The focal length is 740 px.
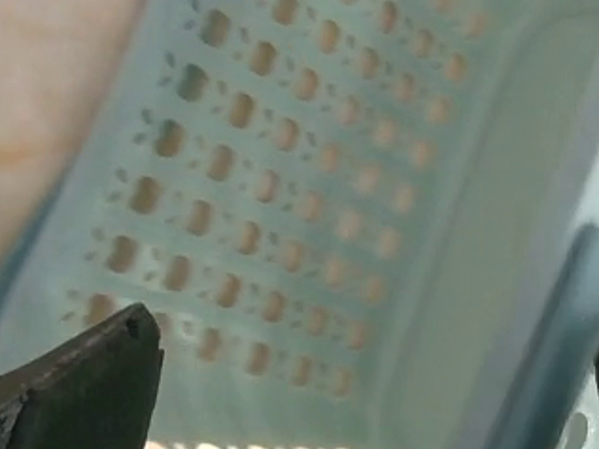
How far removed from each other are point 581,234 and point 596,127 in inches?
0.71

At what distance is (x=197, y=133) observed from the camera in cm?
28.3

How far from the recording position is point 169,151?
27.8 centimetres

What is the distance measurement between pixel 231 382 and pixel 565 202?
209 millimetres

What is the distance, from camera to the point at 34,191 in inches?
10.12

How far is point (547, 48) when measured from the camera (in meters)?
0.341

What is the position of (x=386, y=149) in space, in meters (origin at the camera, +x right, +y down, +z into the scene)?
(0.039, -0.033, 0.326)

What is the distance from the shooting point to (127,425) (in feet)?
0.439

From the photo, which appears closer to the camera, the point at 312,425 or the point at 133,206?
the point at 133,206

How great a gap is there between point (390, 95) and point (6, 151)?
0.157 metres

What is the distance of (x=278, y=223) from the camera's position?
11.95 inches

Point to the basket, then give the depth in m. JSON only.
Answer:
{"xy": [384, 153], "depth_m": 0.325}

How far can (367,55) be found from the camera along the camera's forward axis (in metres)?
0.315

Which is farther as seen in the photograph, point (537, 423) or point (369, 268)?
point (369, 268)

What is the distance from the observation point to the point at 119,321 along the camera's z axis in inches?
5.40

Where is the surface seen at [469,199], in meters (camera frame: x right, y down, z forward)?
(0.081, -0.012, 0.346)

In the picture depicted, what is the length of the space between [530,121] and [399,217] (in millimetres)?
78

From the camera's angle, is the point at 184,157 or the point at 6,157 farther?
the point at 184,157
